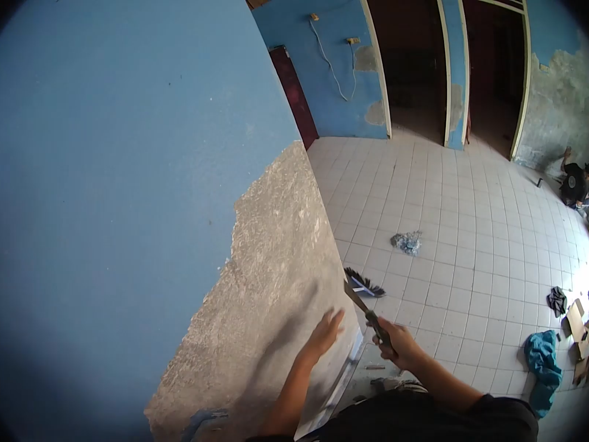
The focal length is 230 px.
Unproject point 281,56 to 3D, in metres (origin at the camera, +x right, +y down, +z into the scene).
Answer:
(-0.156, -2.073, 2.326)

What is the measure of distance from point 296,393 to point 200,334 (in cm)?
22.9

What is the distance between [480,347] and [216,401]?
188.5 cm

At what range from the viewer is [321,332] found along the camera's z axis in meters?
0.378

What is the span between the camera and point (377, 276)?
1829 millimetres

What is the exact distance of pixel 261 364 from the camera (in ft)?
1.230

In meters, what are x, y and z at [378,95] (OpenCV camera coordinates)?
(1.136, -1.691, 2.571)

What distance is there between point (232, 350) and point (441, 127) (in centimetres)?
339.8

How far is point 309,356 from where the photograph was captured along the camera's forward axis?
34.1 cm

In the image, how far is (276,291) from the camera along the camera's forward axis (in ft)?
1.219

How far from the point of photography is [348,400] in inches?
39.39

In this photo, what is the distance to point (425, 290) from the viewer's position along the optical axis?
158.8 cm

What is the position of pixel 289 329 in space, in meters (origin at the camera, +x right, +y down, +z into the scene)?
(-0.010, 0.231, 0.445)

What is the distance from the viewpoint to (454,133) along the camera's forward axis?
2366 millimetres

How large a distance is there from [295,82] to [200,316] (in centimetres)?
312.6

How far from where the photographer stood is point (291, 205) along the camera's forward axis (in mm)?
363

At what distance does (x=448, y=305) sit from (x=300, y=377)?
1.688 metres
